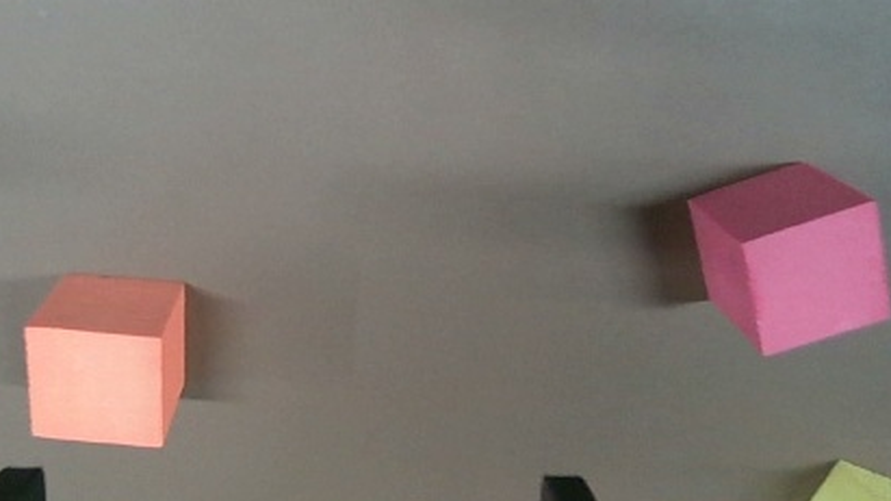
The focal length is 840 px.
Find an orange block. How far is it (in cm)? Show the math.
Position in the image: (107, 337)
Edges: (97, 440), (110, 278)
Size in the image = √((110 − 97)² + (440 − 278)²) = 163 px
Real size ≈ 7.9 cm
Distance = focal length × real size ÷ size in the image = 840 × 7.9 ÷ 163 = 40.7 cm
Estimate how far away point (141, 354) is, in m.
0.382
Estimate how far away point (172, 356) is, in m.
0.409
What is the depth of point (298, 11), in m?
0.390
